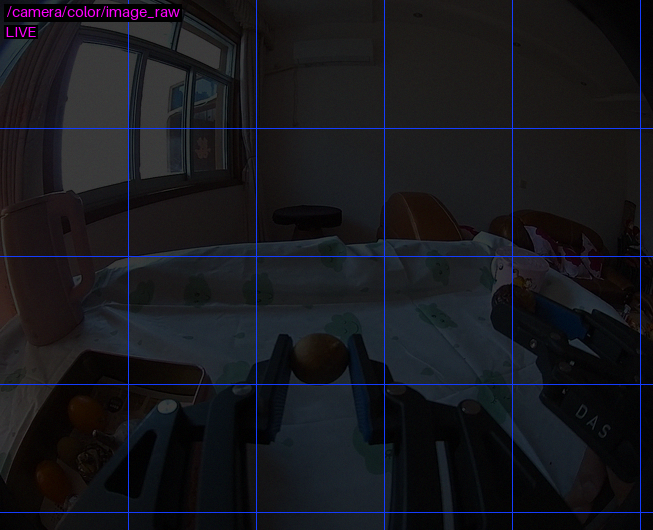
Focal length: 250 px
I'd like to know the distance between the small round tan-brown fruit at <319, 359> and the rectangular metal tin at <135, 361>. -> 17.1 cm
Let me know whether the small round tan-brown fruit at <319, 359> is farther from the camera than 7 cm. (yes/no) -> yes
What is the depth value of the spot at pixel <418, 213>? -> 123.7 cm
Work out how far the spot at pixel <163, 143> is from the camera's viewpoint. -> 123.7 cm
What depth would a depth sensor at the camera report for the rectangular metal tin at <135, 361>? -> 16.2 cm
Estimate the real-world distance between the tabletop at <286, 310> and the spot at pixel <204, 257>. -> 15.5 cm
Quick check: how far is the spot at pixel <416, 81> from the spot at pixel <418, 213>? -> 173.5 cm
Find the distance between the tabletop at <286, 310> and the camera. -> 32.5 cm
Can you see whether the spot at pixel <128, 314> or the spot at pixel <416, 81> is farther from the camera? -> the spot at pixel <416, 81>
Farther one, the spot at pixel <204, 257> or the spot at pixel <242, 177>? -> the spot at pixel <242, 177>
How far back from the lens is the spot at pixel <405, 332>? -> 28.0 cm
